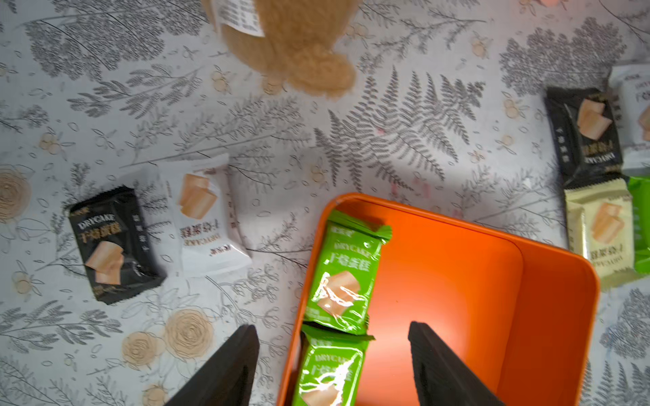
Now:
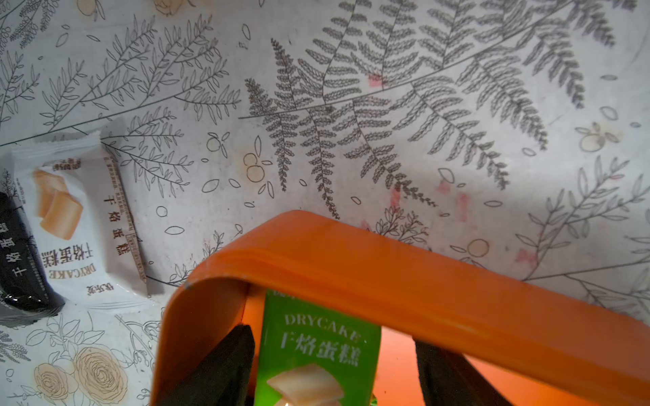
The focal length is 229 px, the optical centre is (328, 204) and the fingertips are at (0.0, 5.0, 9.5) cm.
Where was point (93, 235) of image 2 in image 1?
[221, 214]
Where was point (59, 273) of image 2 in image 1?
[191, 242]
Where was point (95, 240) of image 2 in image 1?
[222, 217]
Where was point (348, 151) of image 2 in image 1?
[368, 164]
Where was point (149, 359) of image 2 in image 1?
[234, 311]
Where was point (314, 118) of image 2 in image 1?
[351, 147]
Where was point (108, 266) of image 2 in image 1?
[228, 234]
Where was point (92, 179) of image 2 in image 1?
[222, 181]
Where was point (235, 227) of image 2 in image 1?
[304, 209]
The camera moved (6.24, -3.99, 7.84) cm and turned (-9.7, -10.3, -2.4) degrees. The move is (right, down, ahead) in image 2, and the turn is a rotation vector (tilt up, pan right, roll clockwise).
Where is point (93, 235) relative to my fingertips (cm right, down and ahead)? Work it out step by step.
Same point in image 1: (221, 214)
Lens distortion: small
Without the rotation = (221, 214) rotated by (9.7, 10.3, 2.4) degrees = (268, 172)
Disparity in x = 268 - 93 = 175 px
Pixels from centre = 268 - 328 = -60 px
Depth = (focal length * move right - pixels from centre * move ahead) / disparity = (229 * 6.24 - (-60) * 7.84) / 175 = (1428.96 - (-470.4)) / 175 = 1899.36 / 175 = 10.9 cm
Right of the camera = (x - centre x) * depth / focal length = (93 - 328) * 10.9 / 229 = -11.2 cm
Down from the camera = (y - centre y) * depth / focal length = (235 - 204) * 10.9 / 229 = 1.5 cm
Offset = (right, down, depth) - fingertips = (-11.2, 1.5, 10.9) - (0.0, 5.0, 9.5) = (-11.2, -3.5, 1.4) cm
Would the fingertips close on that exact spot? no
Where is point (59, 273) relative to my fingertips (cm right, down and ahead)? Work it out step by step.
Same point in image 1: (191, 242)
Lens distortion: small
Without the rotation = (191, 242) rotated by (9.7, 10.3, 2.4) degrees = (243, 197)
Disparity in x = 243 - 59 = 184 px
Pixels from centre = 243 - 328 = -85 px
Depth = (focal length * move right - pixels from centre * move ahead) / disparity = (229 * 6.24 - (-85) * 7.84) / 184 = (1428.96 - (-666.4)) / 184 = 2095.36 / 184 = 11.4 cm
Right of the camera: about -13.4 cm
Down from the camera: about 3.2 cm
Offset = (right, down, depth) - fingertips = (-13.4, 3.2, 11.4) - (0.0, 5.0, 9.5) = (-13.4, -1.8, 1.9) cm
Would the fingertips close on that exact spot? no
